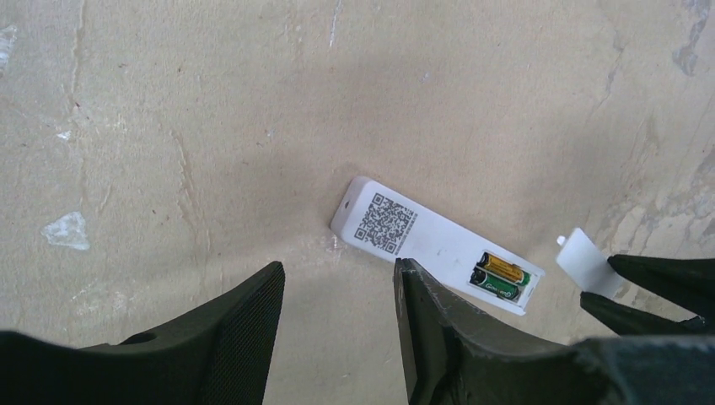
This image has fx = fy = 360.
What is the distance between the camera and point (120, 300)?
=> Estimated at 0.170 meters.
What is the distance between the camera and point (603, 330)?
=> Estimated at 0.315 meters.
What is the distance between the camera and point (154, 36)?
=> Estimated at 0.153 meters.
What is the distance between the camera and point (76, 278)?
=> Estimated at 0.162 meters.
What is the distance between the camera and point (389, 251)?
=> Estimated at 0.193 meters.
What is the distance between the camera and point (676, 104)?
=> Estimated at 0.286 meters.
